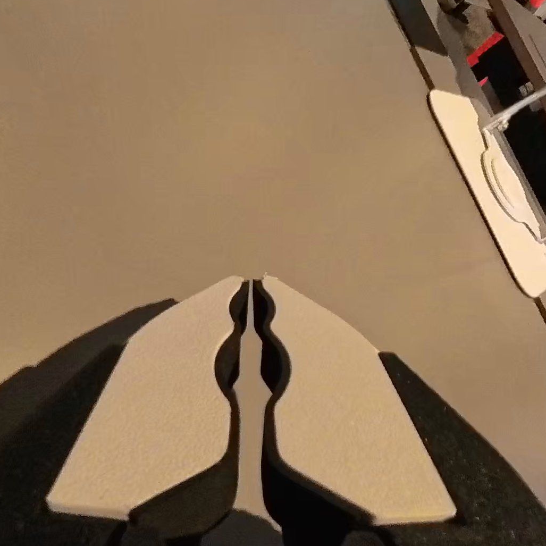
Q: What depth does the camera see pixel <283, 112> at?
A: Roughly 27.2 cm from the viewpoint.
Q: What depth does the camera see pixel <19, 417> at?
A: Roughly 11.9 cm from the viewpoint.
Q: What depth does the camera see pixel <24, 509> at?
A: Roughly 5.7 cm from the viewpoint.
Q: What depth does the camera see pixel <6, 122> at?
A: Roughly 15.4 cm from the viewpoint.
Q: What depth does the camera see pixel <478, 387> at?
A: Roughly 29.7 cm from the viewpoint.
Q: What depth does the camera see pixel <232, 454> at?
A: Roughly 7.1 cm from the viewpoint.
